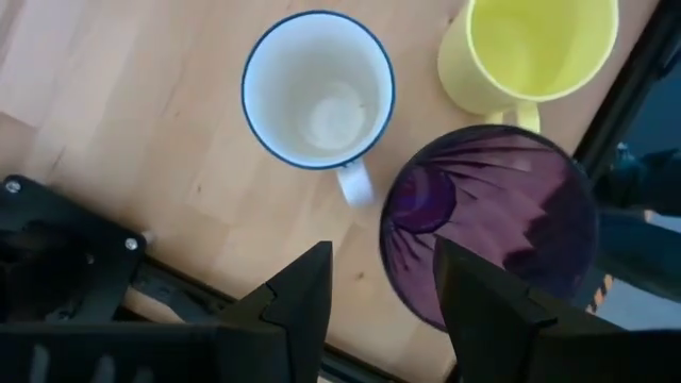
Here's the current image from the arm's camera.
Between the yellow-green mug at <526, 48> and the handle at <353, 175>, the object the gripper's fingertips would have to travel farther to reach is the yellow-green mug.
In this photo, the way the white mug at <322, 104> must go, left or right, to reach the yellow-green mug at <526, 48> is right.
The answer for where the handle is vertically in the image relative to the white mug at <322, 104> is down.
